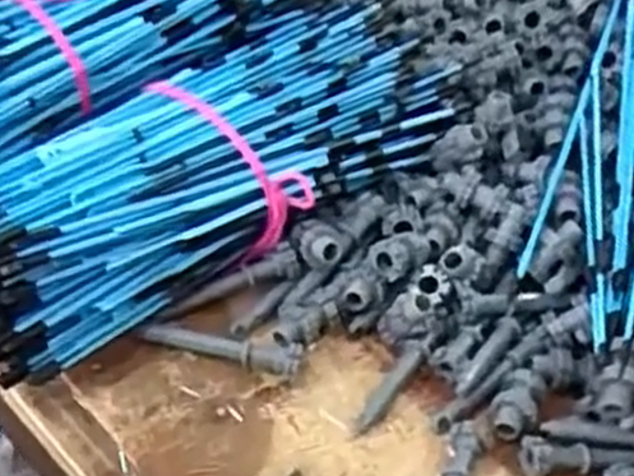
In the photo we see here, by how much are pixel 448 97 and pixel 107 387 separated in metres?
0.30

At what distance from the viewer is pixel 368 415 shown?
0.56 metres

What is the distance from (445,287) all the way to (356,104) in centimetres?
13.0

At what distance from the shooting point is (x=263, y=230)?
0.60 m

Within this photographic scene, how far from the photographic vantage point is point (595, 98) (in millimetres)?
707

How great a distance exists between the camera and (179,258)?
22.37 inches

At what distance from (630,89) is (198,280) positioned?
31.0 cm

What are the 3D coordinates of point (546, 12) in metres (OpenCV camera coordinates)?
(0.158, -0.158, 0.778)

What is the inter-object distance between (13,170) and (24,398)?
0.437ft

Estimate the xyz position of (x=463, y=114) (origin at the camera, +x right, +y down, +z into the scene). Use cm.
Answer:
(9.1, -7.9, 69.4)

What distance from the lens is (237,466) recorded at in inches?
20.34

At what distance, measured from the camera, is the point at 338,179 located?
2.070 feet

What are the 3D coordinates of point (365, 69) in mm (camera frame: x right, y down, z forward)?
(28, -105, 670)

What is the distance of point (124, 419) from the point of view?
1.731ft

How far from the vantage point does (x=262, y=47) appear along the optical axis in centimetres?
67.1

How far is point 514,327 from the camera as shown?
1.984ft

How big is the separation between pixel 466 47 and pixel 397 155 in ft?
0.41

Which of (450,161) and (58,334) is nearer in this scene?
(58,334)

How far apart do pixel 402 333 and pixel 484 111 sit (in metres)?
0.18
